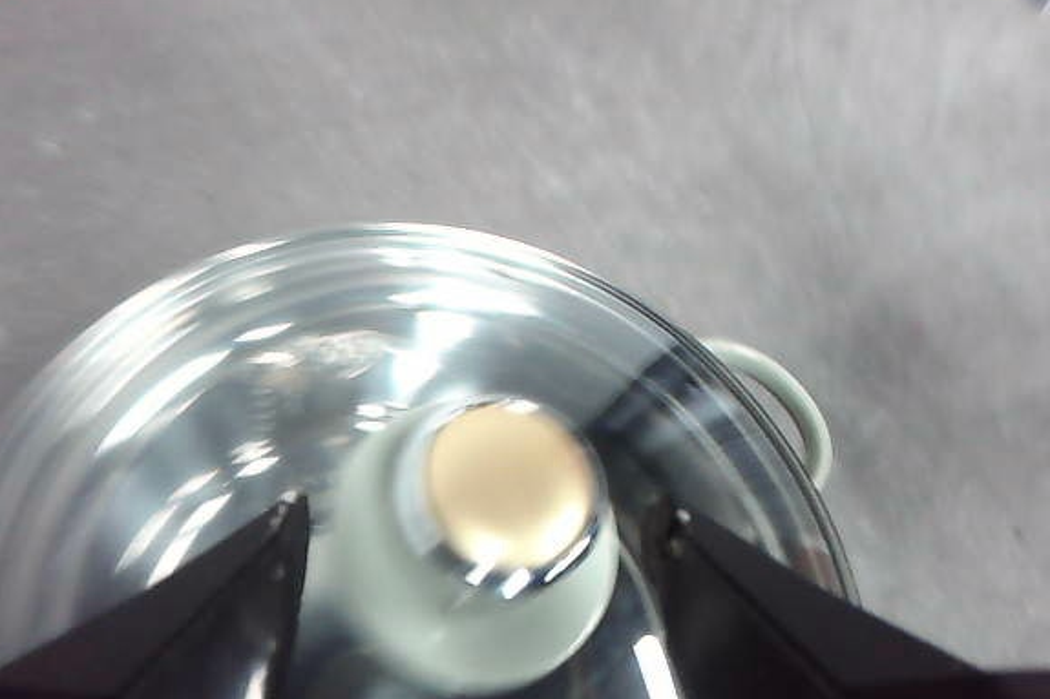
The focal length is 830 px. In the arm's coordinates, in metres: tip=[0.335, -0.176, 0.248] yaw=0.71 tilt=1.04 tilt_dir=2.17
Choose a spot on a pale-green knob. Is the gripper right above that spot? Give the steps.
Pale-green knob: pixel (495, 542)
Going straight down, the gripper lands at: (424, 649)
Gap right in the picture ≈ 0.012 m
Gap up in the picture ≈ 0.015 m
Picture right, in the arm's axes = (cos(yaw), sin(yaw)) = (cos(0.71), sin(0.71)) = (0.758, 0.652)
Picture up, in the arm's axes = (-sin(yaw), cos(yaw)) = (-0.652, 0.758)
Move = gap right * picture right + gap up * picture up = 0.012 * (0.758, 0.652) + 0.015 * (-0.652, 0.758) = (-0.001, 0.019) m
Goal = tip + move = (0.335, -0.176) + (-0.001, 0.019) = (0.334, -0.157) m
Length of the move = sqrt((-0.001)^2 + 0.019^2) = 0.019 m
Lined up (within 0.02 m)? 0.019 < 0.02, so yes
